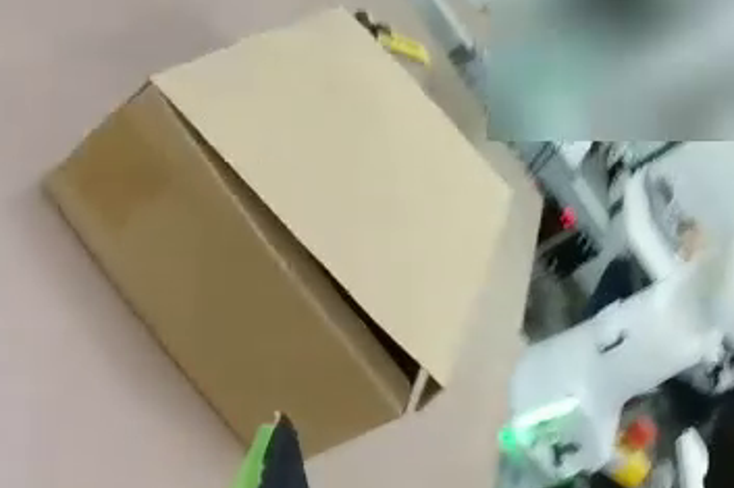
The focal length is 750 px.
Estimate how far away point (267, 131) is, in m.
0.335
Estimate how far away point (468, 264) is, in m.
0.422
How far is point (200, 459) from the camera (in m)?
0.321
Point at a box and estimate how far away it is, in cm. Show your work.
Location: (283, 206)
Endpoints: (167, 70), (437, 386)
Size in pixels = sqrt((437 - 167)^2 + (386 - 70)^2) = 416 px
Actual size ≈ 18.2 cm
Distance = focal length * actual size / size in pixels = 750 * 18.2 / 416 = 32.8 cm
